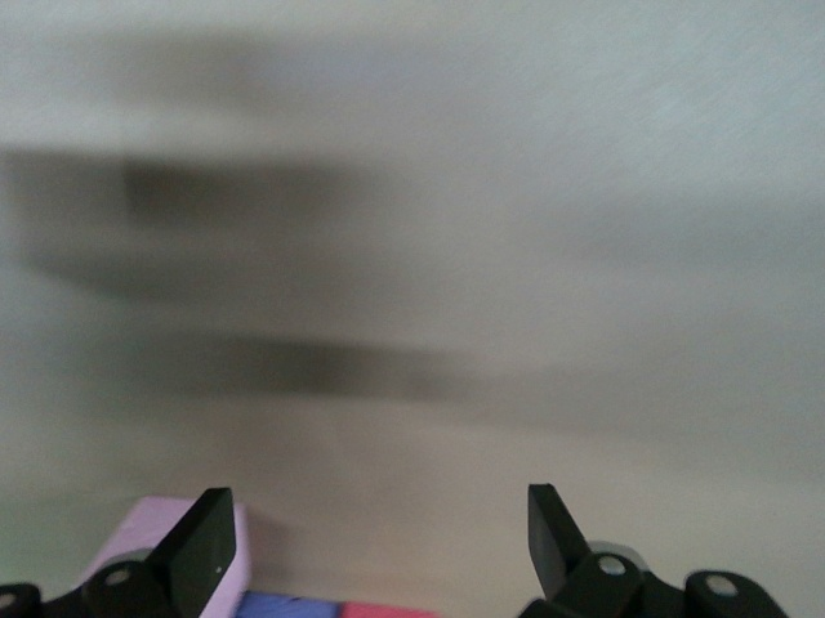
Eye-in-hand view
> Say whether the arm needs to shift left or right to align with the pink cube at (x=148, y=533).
Left
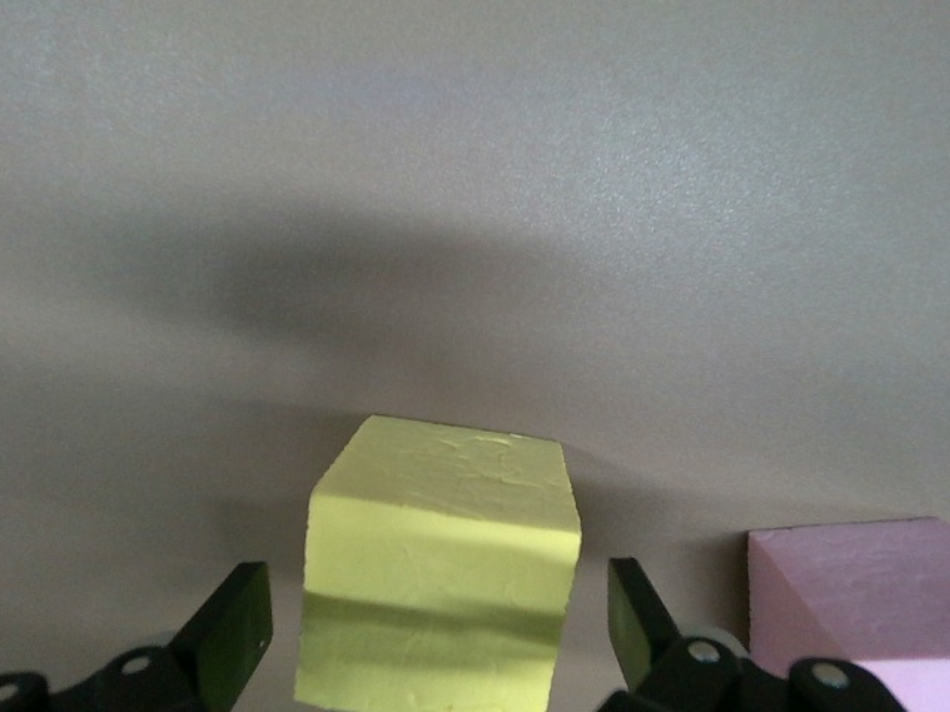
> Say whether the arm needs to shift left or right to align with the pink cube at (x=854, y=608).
Right
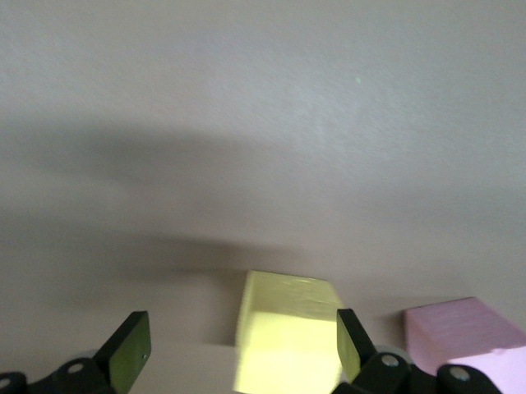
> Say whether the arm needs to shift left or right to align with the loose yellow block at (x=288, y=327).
Right
